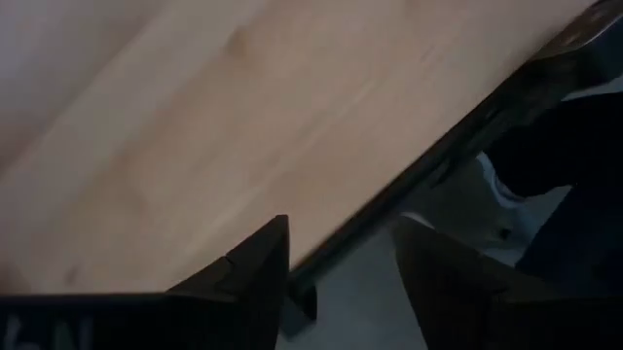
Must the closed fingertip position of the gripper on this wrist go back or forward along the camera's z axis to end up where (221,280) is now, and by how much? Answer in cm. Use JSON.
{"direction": "back", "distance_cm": 4.7}

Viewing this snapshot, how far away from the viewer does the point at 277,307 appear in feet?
0.28

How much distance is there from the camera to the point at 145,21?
222 mm

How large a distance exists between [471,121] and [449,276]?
0.613 ft

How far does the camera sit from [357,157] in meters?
0.23

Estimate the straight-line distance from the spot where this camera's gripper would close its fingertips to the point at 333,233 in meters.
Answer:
0.13

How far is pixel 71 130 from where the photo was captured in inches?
9.17

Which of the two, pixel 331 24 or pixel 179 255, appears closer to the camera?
pixel 331 24

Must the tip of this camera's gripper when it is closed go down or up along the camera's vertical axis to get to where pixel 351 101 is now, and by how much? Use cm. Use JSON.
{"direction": "up", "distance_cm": 7.4}

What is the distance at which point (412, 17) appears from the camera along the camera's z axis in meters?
0.22

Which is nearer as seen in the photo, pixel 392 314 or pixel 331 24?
pixel 331 24

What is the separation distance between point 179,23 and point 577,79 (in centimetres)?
25.6

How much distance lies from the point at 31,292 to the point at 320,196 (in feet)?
0.80

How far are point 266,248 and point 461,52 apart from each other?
213 millimetres

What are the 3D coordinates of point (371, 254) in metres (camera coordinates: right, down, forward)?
(0.044, 0.058, 0.241)

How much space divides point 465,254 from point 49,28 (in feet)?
0.98

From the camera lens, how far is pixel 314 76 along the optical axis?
225 millimetres

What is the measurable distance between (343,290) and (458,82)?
17.6 centimetres

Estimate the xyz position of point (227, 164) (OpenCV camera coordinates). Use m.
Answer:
(-0.064, -0.010, 0.234)

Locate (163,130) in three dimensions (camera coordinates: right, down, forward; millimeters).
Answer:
(-111, -35, 232)

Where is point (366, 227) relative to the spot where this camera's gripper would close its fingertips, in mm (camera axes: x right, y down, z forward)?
(30, 18, 129)

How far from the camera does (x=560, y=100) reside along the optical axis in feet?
0.64

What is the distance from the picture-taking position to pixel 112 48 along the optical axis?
0.738ft

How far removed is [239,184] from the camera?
236 millimetres
